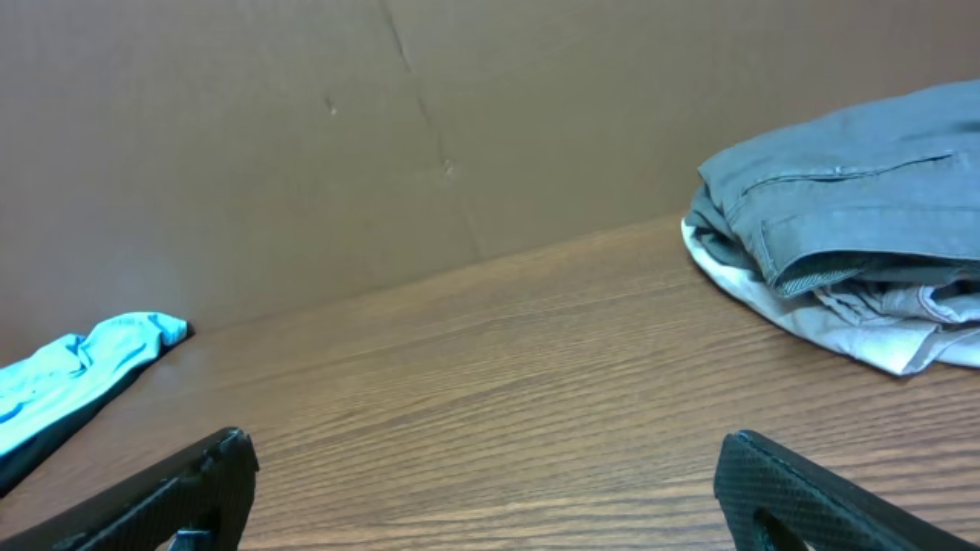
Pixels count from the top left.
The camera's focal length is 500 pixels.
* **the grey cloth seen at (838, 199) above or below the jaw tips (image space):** above
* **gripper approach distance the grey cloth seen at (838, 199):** 242 mm
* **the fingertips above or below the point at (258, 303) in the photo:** below
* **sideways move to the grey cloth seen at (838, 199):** right: 228 mm
